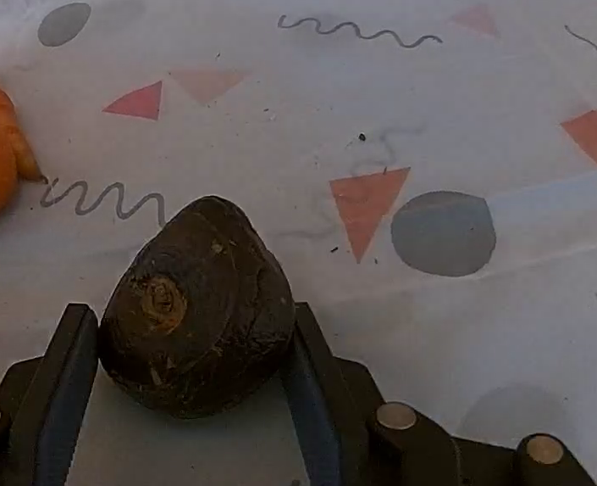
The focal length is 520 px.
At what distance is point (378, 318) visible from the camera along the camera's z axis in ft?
0.417

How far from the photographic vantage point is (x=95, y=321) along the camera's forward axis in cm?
10.8

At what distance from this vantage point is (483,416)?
110mm

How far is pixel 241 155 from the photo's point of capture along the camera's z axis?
0.162m

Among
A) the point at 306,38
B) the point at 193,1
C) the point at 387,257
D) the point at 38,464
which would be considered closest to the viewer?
the point at 38,464

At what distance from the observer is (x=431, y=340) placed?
123 millimetres

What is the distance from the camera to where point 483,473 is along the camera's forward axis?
0.251 ft

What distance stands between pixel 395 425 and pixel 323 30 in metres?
0.162

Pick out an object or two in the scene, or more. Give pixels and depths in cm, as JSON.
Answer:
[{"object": "dark root vegetable", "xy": [197, 307], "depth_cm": 10.2}]

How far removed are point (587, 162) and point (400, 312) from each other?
0.082m

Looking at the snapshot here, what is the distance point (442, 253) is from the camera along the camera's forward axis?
13.6 centimetres

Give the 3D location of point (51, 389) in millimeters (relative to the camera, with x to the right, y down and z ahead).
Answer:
(-41, 27, 80)

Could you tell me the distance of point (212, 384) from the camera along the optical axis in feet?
0.329

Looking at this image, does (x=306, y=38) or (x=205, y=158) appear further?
(x=306, y=38)

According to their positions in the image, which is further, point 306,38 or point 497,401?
point 306,38

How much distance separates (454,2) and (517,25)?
3.0 centimetres

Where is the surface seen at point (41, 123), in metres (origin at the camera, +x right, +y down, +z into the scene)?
(-0.099, -0.046, 0.181)

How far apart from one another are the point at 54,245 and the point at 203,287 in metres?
0.070
